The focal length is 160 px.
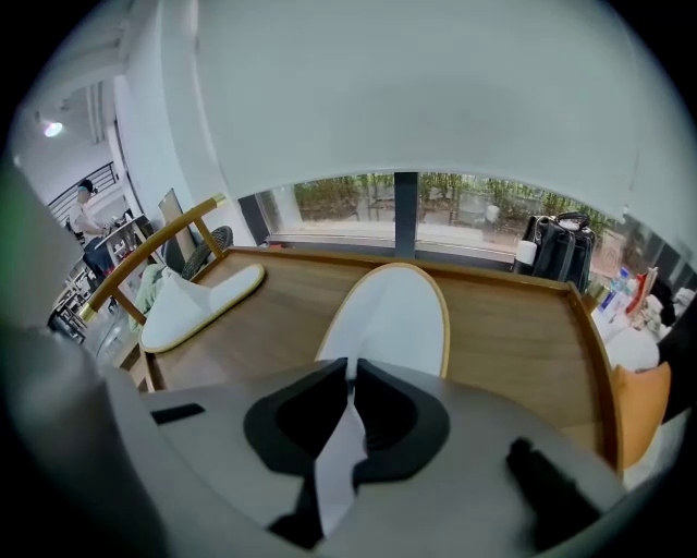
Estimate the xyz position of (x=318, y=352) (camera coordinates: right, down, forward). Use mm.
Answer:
(-31, 71, 146)

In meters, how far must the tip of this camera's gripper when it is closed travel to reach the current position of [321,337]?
0.059

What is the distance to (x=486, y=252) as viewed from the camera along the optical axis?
0.585 meters

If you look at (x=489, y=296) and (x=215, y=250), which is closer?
(x=489, y=296)

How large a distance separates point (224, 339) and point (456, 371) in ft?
0.838

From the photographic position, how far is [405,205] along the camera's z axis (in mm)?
523

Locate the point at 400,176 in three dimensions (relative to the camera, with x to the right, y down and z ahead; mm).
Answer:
(155, -325, 466)

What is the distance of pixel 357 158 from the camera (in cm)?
43.9

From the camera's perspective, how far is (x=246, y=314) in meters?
0.200

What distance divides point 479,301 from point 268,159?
79.6 cm

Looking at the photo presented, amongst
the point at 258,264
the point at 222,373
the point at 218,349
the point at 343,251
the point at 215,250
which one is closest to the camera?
the point at 222,373

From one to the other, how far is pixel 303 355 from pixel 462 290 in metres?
0.182

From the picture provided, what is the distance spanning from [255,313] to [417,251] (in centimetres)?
64.7

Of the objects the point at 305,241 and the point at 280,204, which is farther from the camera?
the point at 280,204

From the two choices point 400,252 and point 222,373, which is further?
point 400,252

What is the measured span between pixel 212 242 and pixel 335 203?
708 millimetres

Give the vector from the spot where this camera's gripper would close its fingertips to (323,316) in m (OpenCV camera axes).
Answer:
(-0.024, -0.010, 0.072)

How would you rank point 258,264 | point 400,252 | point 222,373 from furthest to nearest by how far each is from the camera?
1. point 400,252
2. point 258,264
3. point 222,373

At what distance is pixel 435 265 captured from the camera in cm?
18.3

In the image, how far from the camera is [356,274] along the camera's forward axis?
0.219m

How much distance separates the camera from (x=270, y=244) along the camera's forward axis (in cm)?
103.0

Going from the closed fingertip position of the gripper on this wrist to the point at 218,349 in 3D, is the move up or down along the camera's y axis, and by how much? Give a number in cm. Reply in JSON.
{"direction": "down", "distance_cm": 3.7}

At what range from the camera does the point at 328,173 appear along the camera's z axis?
1.656 ft

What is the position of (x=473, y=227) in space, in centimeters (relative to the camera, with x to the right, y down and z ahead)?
(60.7, -25.3, 69.5)

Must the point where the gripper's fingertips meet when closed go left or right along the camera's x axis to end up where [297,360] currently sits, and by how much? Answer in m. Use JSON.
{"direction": "left", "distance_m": 0.045}

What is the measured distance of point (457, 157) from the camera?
0.333 metres

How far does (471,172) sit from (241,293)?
1.934 ft
